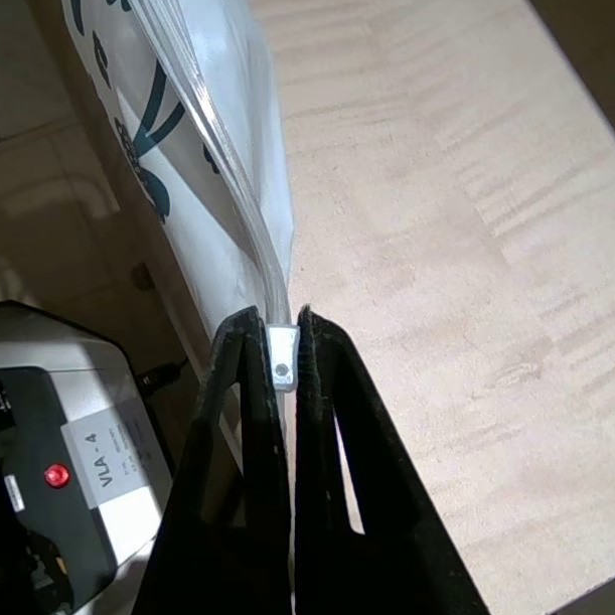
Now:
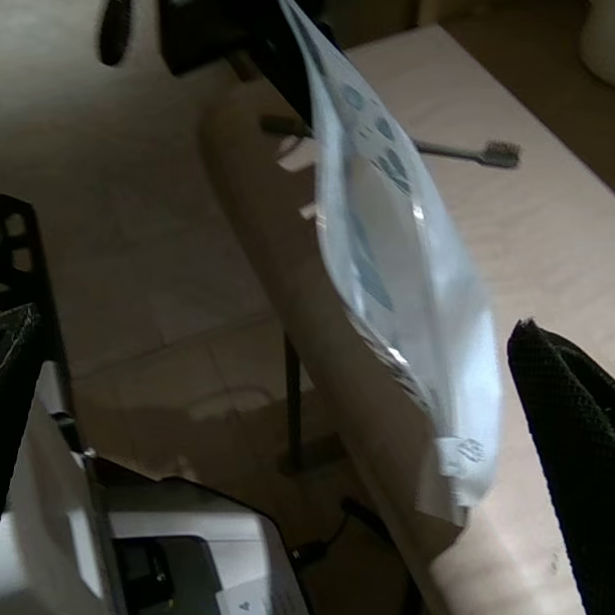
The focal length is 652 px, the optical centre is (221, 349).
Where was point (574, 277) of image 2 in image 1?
[456, 104]
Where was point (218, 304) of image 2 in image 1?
[62, 88]
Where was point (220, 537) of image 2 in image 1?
[63, 368]
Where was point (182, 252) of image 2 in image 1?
[15, 18]
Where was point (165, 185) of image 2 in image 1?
out of view
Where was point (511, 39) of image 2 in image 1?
out of view
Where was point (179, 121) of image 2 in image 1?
out of view
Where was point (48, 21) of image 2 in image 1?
out of view
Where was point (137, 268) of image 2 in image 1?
out of view
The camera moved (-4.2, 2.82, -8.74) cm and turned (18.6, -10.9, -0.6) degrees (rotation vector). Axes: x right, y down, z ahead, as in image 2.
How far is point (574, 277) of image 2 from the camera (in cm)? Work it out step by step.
Same point in image 1: (456, 104)
Lens distortion: small
Without the rotation = (456, 104) rotated by (-18.6, 10.9, 0.6) degrees = (589, 319)
Parallax in y = 319 - 277 = 42 px
Pixels from centre = 319 - 349 = -30 px
Depth = (focal length · move down - pixels from centre · move ahead) / parallax = (652 · 2.82 - (-30) · (-8.74)) / 42 = (1838.64 - 262.2) / 42 = 1576.44 / 42 = 37.5 cm
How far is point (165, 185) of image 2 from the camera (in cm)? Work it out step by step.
Same point in image 1: out of view, so can't triangulate
Estimated depth ≈ 161.3 cm
